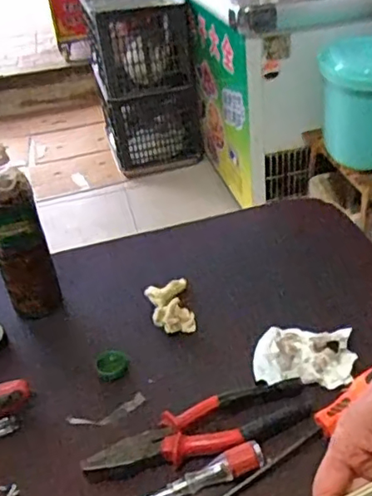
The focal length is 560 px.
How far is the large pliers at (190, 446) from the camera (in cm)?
51.3
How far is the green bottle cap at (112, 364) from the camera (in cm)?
60.0
